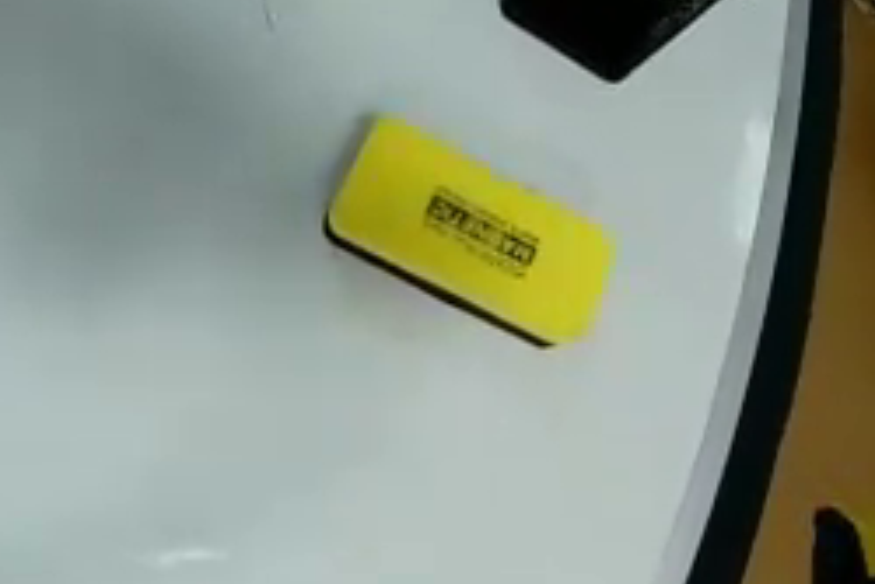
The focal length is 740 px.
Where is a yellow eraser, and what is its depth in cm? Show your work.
Pixel: (421, 208)
Edge pixels: (351, 172), (599, 301)
Size in the image = √((599 - 351)² + (301 - 172)²) = 280 px
Real size ≈ 10.8 cm
Distance from the camera = focal length · real size / size in the image = 740 · 10.8 / 280 = 28.5 cm
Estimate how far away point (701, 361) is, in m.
0.313
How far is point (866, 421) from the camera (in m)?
1.258
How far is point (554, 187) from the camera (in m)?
0.320
